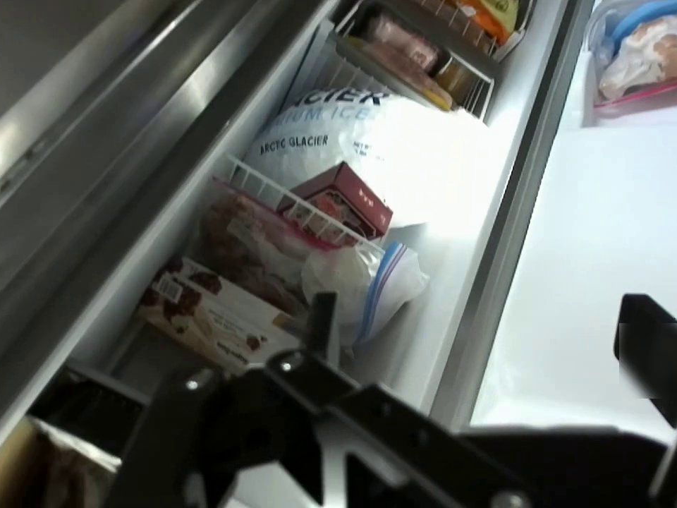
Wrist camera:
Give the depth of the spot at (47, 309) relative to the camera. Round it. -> 0.45 m
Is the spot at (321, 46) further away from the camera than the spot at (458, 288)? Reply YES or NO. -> YES
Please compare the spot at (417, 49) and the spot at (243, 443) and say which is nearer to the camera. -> the spot at (243, 443)
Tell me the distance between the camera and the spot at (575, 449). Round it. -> 0.09 m
